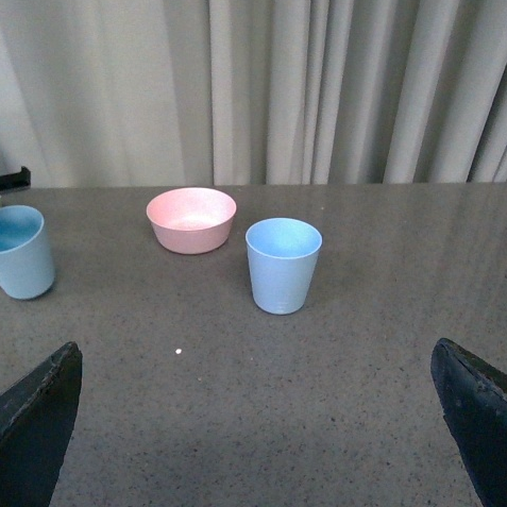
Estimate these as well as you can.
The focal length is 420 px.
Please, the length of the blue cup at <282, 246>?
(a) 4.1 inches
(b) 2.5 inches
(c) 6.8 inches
a
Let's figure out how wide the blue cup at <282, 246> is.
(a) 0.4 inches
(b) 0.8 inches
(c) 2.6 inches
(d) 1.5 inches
c
